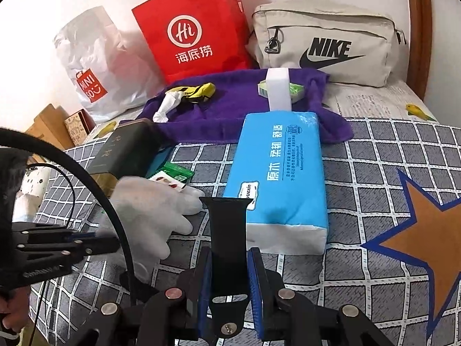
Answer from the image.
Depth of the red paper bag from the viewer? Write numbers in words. Thirty-four centimetres.
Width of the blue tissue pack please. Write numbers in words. Eight centimetres.
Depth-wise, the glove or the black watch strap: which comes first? The black watch strap.
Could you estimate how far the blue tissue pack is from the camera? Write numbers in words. Sixteen centimetres.
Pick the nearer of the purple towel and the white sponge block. The white sponge block.
